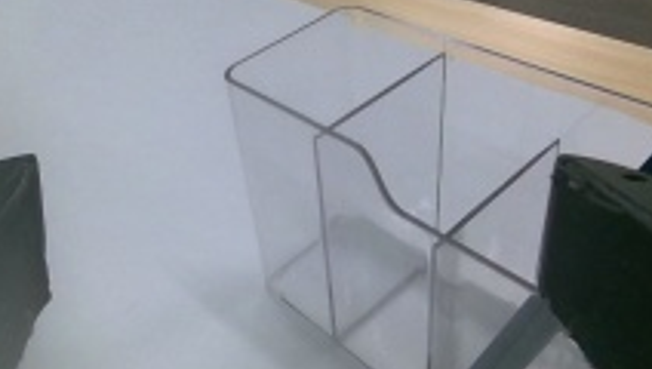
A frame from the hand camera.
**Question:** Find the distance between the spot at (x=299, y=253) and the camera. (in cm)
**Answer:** 23.4

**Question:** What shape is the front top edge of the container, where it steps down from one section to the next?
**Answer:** A smooth S-shaped curve.

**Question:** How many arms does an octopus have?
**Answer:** An octopus has eight arms.

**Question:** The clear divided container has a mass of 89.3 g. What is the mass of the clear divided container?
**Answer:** The clear divided container has a mass of 89.3 g.

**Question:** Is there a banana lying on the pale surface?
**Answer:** No, there is no banana in view.

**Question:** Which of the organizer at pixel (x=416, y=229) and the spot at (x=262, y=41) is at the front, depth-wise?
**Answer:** organizer at pixel (x=416, y=229)

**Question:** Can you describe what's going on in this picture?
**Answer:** A clear plastic container with upright dividers stands on a pale surface, with a light wood-coloured strip behind it. Dark gripper fingers reach in from the left and right edges of the view.

